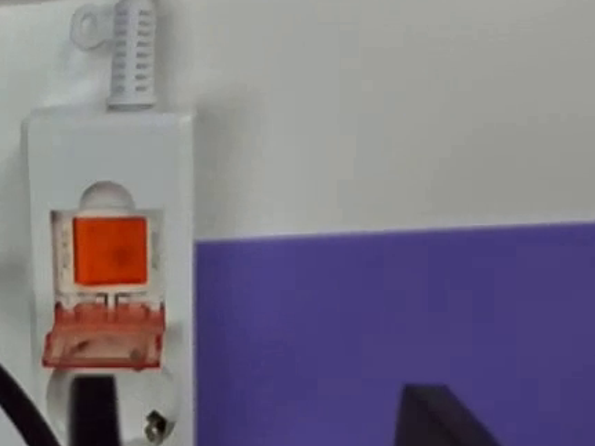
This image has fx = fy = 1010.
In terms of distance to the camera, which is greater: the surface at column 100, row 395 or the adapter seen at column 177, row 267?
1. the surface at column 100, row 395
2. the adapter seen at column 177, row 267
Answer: 2
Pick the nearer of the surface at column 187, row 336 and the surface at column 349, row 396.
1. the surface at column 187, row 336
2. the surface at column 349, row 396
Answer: 1
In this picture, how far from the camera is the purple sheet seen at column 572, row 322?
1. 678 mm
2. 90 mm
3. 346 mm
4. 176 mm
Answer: 3
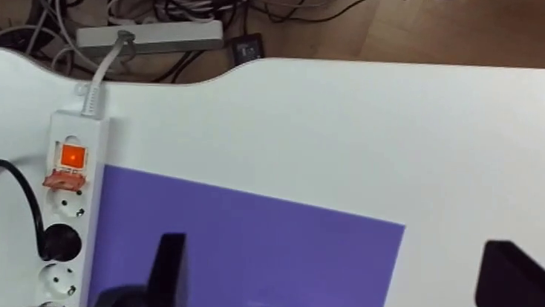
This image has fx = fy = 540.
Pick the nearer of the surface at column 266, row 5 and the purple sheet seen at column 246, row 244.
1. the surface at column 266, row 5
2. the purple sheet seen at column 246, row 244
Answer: 2
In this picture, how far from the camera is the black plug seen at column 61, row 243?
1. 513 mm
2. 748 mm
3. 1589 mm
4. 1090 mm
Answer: 1
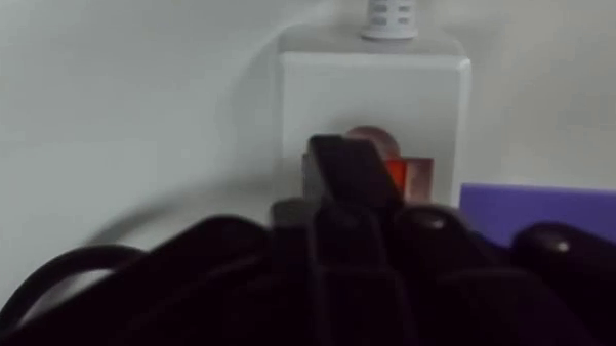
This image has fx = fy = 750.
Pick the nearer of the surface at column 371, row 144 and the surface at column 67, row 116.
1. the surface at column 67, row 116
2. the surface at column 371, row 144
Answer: 2
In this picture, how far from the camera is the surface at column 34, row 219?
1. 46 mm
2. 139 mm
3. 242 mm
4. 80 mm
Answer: 3
